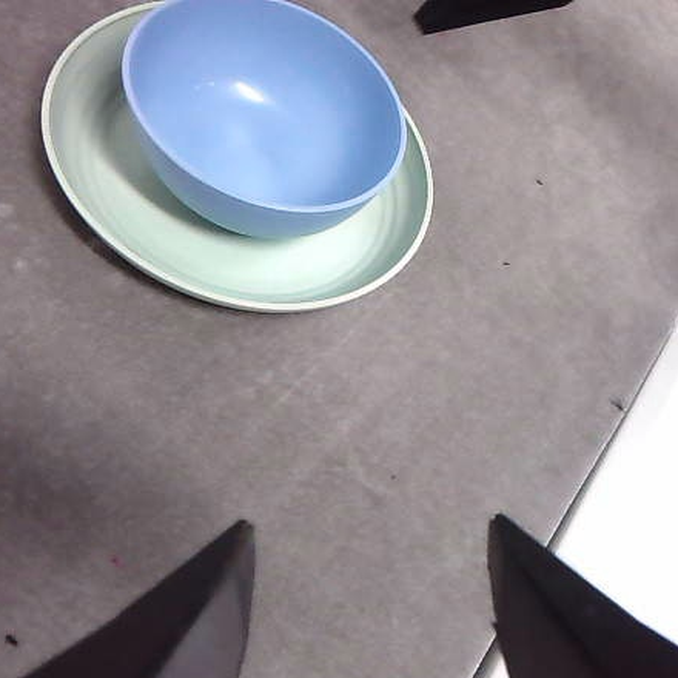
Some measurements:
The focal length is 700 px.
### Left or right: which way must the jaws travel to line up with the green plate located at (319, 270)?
Left.

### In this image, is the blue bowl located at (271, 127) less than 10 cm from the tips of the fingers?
no

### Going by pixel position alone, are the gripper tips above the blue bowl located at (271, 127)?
No.

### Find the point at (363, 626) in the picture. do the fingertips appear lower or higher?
In the picture, the fingertips appear higher than the point at (363, 626).

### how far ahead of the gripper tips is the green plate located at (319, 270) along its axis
262 mm more.

